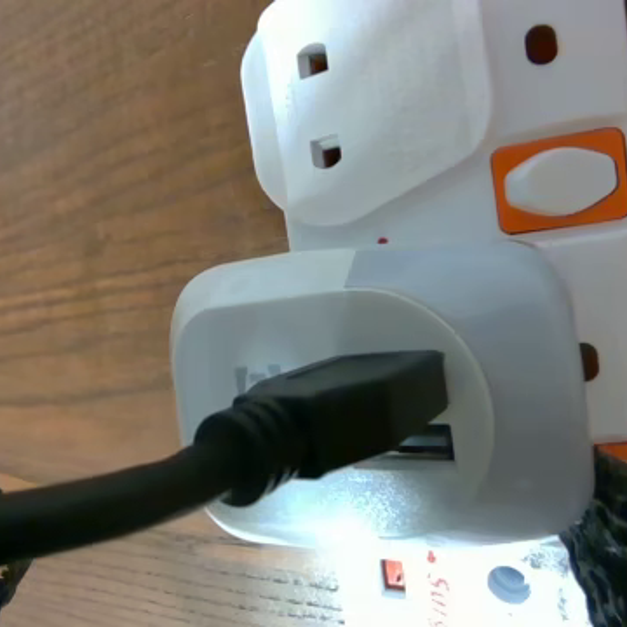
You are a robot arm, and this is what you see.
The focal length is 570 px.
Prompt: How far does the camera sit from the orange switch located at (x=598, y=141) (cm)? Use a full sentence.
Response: From the viewpoint of this photo, the orange switch located at (x=598, y=141) is 9 cm away.

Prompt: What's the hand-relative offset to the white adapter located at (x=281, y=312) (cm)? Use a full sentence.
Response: Measured from the fingertips in the gripper frame, the white adapter located at (x=281, y=312) lies 0 cm to the right, 4 cm up and 1 cm forward.

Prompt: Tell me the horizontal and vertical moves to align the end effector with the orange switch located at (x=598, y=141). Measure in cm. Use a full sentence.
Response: For a straight-on approach to the orange switch located at (x=598, y=141), shift the end effector 6 cm to the right and 6 cm up.

